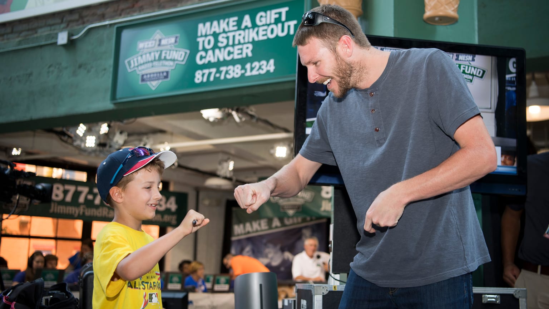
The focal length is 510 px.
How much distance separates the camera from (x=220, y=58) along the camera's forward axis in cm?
471

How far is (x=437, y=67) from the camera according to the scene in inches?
58.0

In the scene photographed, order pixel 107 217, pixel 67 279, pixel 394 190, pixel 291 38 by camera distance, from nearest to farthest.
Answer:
pixel 394 190, pixel 291 38, pixel 67 279, pixel 107 217

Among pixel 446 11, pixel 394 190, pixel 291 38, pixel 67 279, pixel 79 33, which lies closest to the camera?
pixel 394 190

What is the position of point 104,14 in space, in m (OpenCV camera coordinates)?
(-2.00, -1.63, 5.95)

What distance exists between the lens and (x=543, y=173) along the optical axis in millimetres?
2959

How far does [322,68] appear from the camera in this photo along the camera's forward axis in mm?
1672

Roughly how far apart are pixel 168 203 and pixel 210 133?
322 centimetres

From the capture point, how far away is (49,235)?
447 inches

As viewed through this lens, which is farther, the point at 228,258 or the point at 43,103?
the point at 228,258

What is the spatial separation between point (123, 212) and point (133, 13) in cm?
429

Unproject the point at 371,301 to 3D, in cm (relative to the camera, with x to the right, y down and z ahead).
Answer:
(30, 45, 157)

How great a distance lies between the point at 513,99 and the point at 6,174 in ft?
13.1

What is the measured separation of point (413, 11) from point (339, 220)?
1596 millimetres

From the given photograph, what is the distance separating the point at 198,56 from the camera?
4.86 m

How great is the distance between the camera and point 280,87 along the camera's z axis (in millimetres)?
4375

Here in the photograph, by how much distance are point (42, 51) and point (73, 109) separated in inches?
37.8

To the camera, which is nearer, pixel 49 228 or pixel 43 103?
pixel 43 103

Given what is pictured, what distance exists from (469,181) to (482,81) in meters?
1.62

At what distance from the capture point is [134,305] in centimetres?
181

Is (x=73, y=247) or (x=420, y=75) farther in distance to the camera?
(x=73, y=247)

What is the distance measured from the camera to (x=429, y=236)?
1.46 meters

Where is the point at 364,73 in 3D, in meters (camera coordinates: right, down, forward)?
(0.29, -0.26, 1.64)
